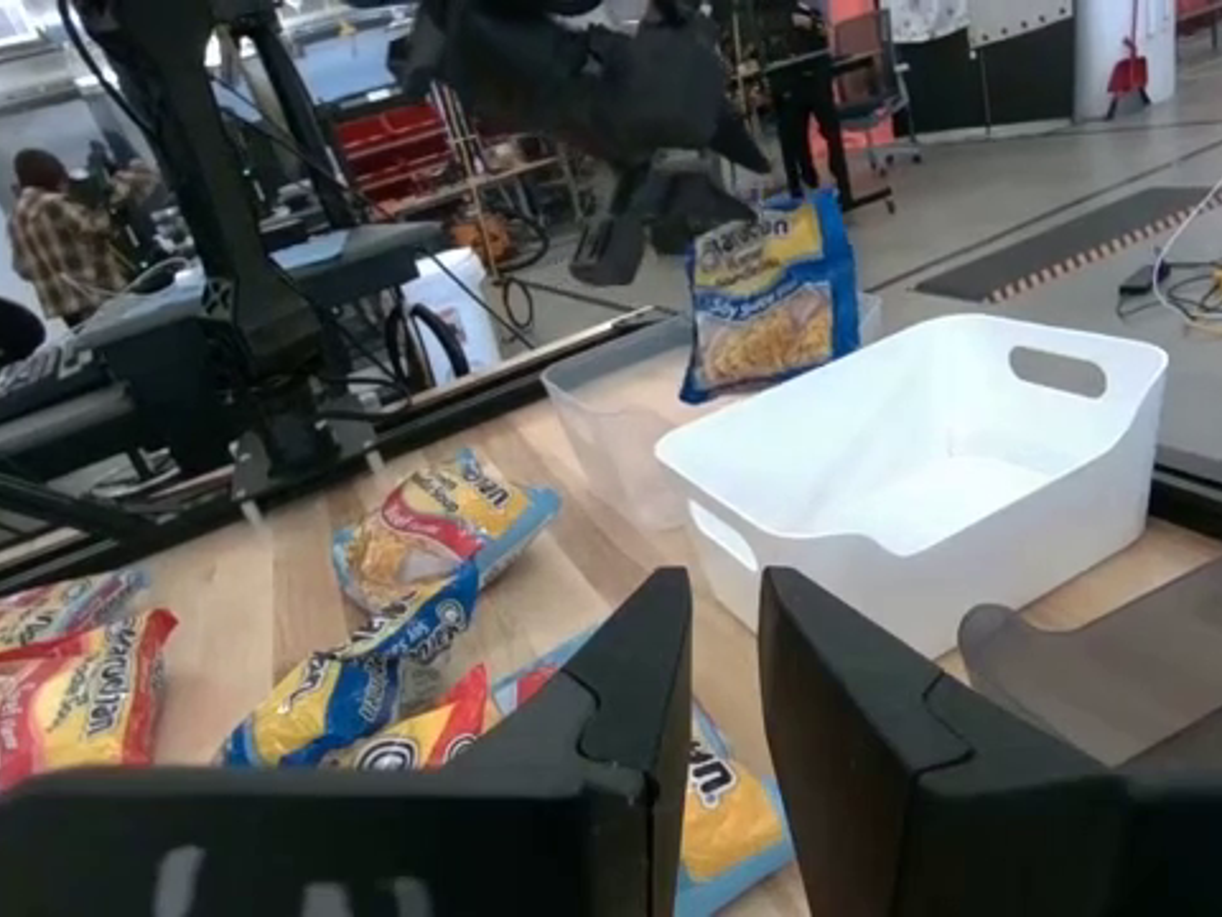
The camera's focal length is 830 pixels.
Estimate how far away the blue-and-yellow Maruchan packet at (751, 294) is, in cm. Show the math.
Real size ≈ 11.1 cm
Endpoints: (689, 311), (856, 266)
Apparent size = √((856 - 689)² + (311 - 266)²) = 173 px
Depth = focal length · real size / apparent size = 830 · 11.1 / 173 = 53.3 cm
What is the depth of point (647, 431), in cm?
47.1
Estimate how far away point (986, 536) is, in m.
0.328
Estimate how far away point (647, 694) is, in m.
0.070
